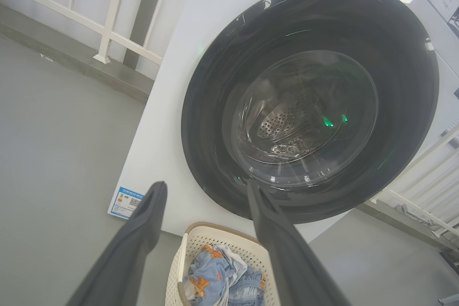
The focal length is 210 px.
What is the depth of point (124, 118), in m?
0.968
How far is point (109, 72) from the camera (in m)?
1.052
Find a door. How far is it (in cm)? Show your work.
Pixel: (204, 127)
Endpoints: (182, 111), (434, 111)
Size in pixels = 434 − 182 = 252 px
Real size ≈ 46.1 cm
Distance = focal length × real size / size in pixels = 210 × 46.1 / 252 = 38.4 cm
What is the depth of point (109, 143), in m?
0.803
